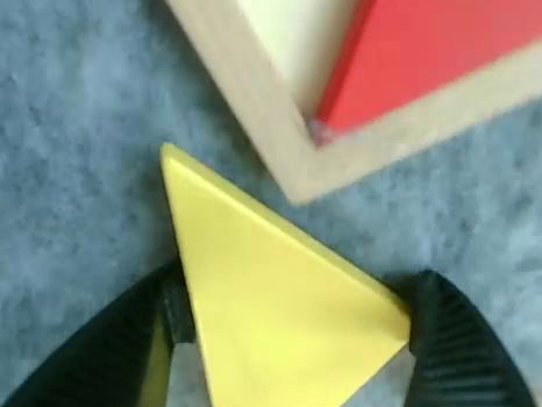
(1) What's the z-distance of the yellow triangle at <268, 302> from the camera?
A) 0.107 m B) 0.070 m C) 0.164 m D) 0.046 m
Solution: A) 0.107 m
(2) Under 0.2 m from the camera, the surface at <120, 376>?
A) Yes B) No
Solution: A) Yes
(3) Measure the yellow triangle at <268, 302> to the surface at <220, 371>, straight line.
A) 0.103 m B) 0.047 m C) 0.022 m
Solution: C) 0.022 m
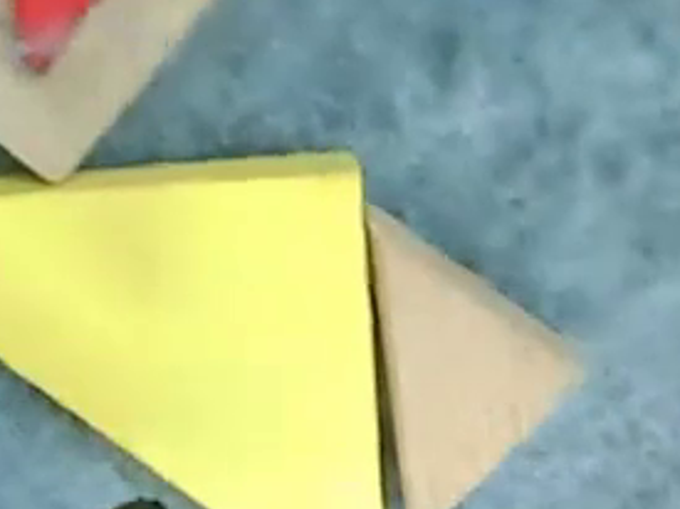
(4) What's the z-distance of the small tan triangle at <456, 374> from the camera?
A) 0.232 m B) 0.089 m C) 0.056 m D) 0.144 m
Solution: D) 0.144 m
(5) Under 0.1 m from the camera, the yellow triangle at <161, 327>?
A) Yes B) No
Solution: B) No
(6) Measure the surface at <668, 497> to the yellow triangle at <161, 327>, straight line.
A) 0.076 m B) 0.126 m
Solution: A) 0.076 m
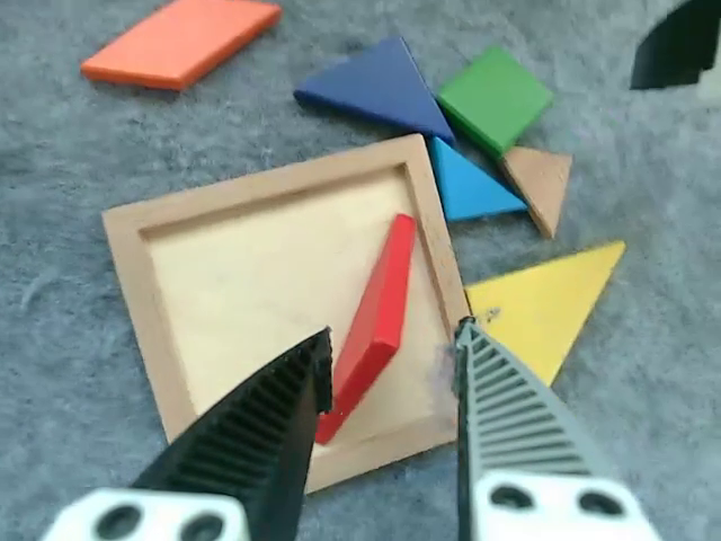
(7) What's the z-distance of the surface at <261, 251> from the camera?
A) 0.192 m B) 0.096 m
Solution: A) 0.192 m
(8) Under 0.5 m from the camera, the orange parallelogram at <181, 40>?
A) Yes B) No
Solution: A) Yes
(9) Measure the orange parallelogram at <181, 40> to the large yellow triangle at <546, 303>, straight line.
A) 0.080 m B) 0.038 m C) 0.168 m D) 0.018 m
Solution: C) 0.168 m
